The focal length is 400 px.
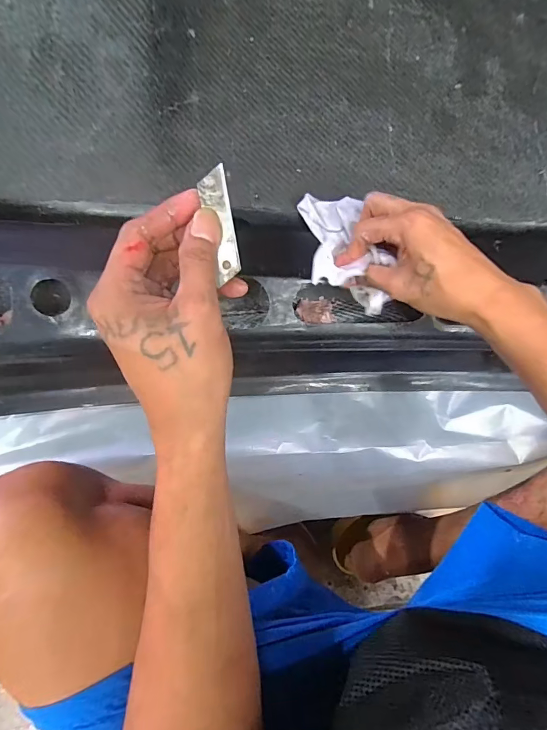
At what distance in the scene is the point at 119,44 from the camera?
39.1 centimetres

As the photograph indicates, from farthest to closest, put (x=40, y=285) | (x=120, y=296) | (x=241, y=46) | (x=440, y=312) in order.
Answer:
(x=241, y=46)
(x=40, y=285)
(x=440, y=312)
(x=120, y=296)

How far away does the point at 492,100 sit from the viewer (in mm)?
470

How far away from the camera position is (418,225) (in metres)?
0.30

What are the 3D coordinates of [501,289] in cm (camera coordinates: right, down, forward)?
(16.6, -5.5, 29.2)

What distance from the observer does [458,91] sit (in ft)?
1.53

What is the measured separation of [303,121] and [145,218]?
0.30m

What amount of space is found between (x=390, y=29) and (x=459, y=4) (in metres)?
0.09

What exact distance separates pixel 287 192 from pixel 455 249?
20.6 cm

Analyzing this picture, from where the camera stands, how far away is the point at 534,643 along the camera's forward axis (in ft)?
1.12

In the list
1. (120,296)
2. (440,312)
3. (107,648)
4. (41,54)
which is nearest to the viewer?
(120,296)

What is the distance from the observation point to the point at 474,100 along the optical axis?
468mm

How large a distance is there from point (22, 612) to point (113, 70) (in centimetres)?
46.0

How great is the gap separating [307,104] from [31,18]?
276 mm

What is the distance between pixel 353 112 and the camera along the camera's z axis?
0.45m

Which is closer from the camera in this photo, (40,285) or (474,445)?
(40,285)

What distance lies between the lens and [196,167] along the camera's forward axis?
0.42 meters

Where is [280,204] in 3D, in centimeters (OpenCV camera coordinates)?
(0.7, -17.1, 42.7)

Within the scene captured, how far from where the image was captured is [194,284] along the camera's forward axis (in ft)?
0.73

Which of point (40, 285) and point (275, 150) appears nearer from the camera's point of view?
point (40, 285)

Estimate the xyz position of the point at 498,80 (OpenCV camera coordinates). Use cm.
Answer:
(26.5, -33.4, 47.3)

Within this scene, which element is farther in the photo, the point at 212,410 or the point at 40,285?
the point at 40,285

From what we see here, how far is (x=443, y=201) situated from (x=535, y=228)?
0.357ft
